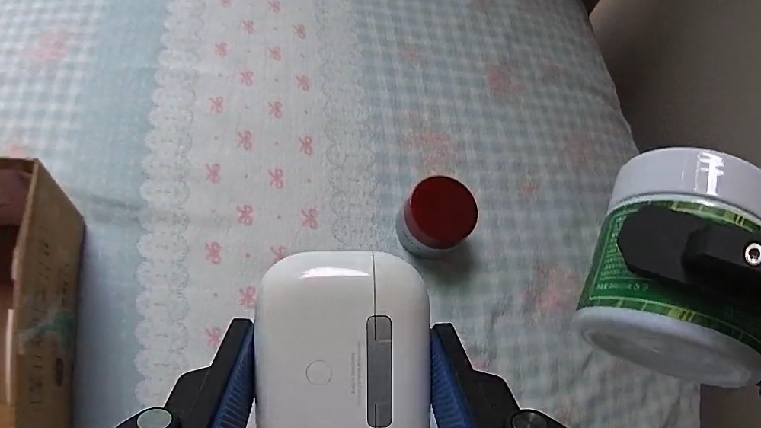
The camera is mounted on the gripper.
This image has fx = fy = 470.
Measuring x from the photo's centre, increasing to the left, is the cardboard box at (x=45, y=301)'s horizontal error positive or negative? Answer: Positive
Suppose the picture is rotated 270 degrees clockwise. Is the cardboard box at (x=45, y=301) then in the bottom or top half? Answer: Bottom
